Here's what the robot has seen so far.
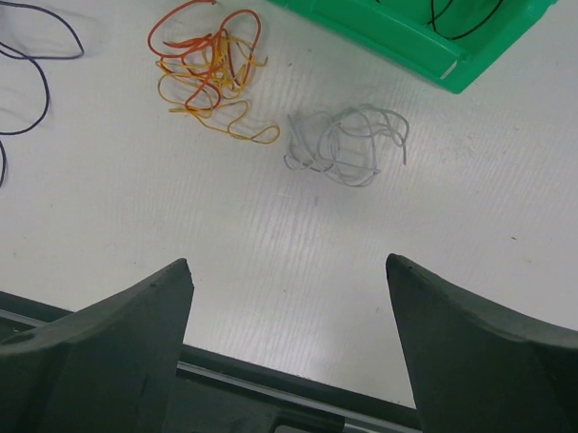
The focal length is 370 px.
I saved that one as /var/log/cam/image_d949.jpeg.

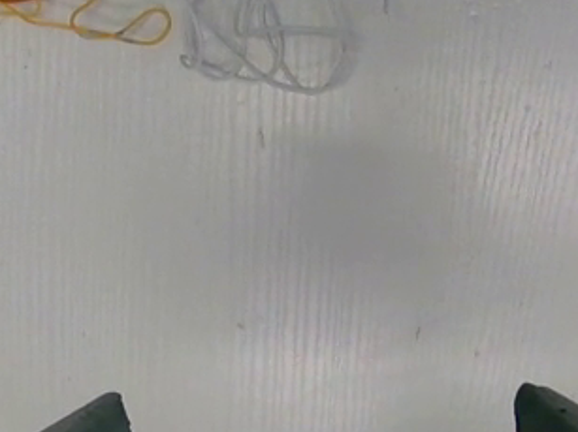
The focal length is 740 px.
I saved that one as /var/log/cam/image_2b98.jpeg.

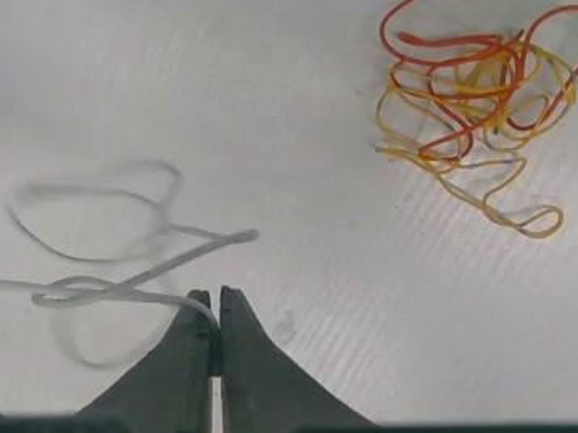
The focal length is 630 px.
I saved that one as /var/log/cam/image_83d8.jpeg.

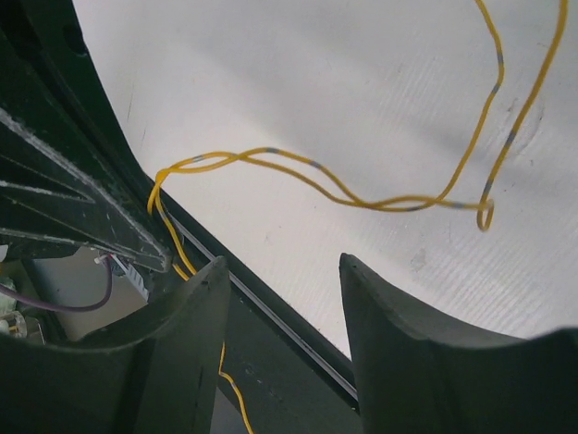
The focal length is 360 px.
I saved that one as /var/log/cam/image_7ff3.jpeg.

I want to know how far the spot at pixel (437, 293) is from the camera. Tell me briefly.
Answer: I'd estimate 10.3 inches.
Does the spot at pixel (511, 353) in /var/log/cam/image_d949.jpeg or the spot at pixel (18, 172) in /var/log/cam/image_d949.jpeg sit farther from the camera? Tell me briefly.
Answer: The spot at pixel (18, 172) in /var/log/cam/image_d949.jpeg is more distant.
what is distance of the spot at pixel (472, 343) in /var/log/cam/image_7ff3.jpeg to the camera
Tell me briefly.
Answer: It's roughly 2.4 inches from the lens.
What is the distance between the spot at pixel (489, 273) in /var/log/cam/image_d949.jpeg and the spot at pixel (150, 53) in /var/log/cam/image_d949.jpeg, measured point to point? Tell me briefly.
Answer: It comes to 12.2 inches.
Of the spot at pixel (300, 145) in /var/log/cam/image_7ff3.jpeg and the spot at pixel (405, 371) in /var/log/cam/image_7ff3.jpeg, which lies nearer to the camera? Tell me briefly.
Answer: The spot at pixel (405, 371) in /var/log/cam/image_7ff3.jpeg, by the look of it.
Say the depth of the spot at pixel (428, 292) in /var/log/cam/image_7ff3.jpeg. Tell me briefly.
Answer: The depth is 10.5 inches.
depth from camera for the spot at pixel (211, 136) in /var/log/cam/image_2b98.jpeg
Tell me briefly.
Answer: Estimated at 12.6 inches.
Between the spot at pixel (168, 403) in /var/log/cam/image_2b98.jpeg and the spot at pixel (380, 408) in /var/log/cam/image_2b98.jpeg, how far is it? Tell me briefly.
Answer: My estimate is 3.9 inches.
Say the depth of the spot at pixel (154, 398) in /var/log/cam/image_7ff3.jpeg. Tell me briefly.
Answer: About 2.5 inches.
